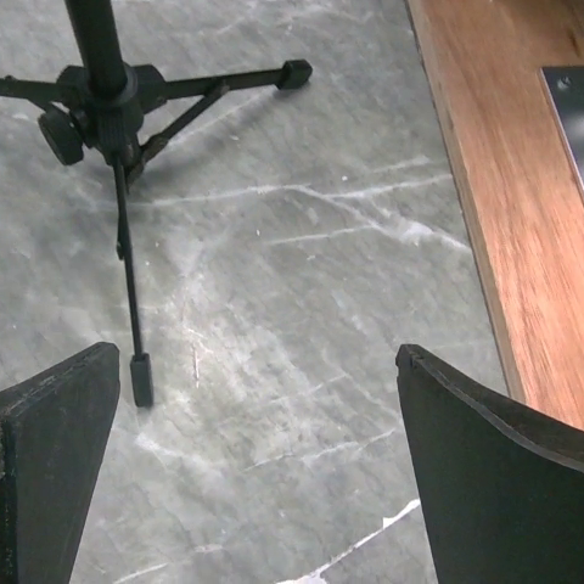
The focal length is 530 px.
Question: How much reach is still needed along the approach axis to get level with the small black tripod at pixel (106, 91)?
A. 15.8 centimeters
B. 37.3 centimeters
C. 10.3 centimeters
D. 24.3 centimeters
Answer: C

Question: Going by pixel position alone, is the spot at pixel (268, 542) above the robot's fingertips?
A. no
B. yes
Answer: A

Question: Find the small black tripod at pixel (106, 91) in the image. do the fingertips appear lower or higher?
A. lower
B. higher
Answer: A

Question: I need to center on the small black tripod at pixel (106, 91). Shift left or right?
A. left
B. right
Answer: A

